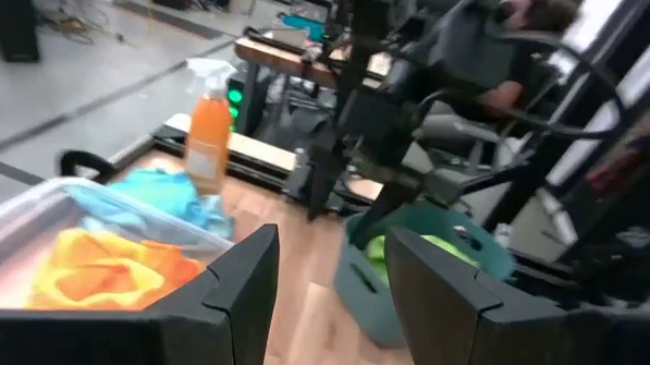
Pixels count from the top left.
Query: The orange towel at pixel [103, 272] sits on which side of the fingers, left or right?
Result: left
Query: Is moving up or moving down in the wrist cam view what aims the gripper at the orange towel at pixel [103, 272]?
Result: down
Query: How deep is the orange towel at pixel [103, 272] relative to the fingertips, in the gripper's pointing direction in cm?
Result: about 21.4 centimeters
